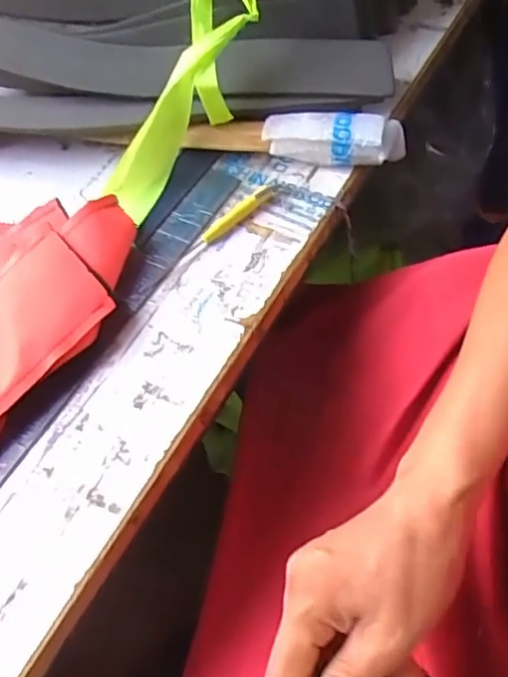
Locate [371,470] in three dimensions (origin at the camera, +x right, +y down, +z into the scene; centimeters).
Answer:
(9.2, 10.2, 45.9)

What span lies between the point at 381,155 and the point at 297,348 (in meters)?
0.18

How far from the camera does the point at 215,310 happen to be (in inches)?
17.79

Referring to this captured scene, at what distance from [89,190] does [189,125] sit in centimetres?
11.2

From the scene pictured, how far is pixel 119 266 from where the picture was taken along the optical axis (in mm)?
461

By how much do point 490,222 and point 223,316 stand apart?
2.151 ft

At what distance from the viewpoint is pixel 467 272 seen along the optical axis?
45.7 cm

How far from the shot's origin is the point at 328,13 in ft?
1.71

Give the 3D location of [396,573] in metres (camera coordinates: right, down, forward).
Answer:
(0.065, 0.106, 0.268)

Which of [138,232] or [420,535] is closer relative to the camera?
[420,535]

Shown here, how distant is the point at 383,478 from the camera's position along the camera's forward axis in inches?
18.06

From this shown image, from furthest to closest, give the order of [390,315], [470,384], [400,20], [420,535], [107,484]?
[400,20] > [390,315] > [107,484] > [470,384] > [420,535]

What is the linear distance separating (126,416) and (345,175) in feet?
0.89

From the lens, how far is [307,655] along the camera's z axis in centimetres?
27.6

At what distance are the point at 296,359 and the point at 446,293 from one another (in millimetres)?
132

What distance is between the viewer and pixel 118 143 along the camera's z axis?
552 mm

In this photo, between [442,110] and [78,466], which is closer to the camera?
[78,466]

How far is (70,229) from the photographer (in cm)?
46.5

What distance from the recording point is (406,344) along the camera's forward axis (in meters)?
0.45

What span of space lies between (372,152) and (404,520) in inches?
12.22

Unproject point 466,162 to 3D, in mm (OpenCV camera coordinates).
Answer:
(306, -253, 807)

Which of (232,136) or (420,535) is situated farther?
(232,136)

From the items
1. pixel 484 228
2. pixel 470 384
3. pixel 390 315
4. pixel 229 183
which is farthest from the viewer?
pixel 484 228
